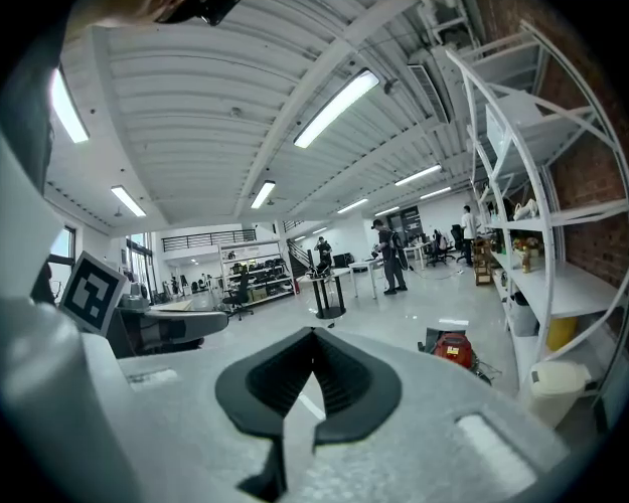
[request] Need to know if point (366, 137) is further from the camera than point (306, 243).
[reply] nope
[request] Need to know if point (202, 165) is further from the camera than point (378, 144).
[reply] nope
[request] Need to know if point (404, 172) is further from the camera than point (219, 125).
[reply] yep
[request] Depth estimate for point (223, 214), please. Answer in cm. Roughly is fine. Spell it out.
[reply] four hundred five centimetres
